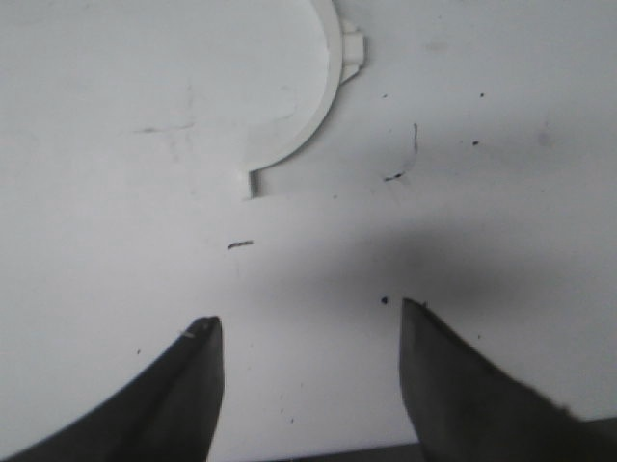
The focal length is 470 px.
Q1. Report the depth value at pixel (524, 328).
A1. Looks like 29.3 centimetres.

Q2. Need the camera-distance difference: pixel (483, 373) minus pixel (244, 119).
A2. I'd say -19.2 centimetres.

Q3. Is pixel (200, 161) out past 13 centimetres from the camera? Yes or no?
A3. yes

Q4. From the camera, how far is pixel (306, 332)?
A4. Roughly 28.9 centimetres from the viewpoint.

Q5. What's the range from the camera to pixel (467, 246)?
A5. I'd say 28.7 centimetres.

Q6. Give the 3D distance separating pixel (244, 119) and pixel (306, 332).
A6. approx 13.2 centimetres

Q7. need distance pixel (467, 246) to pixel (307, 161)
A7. Straight line: 10.9 centimetres.

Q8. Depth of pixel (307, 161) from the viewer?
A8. Somewhere near 27.9 centimetres.

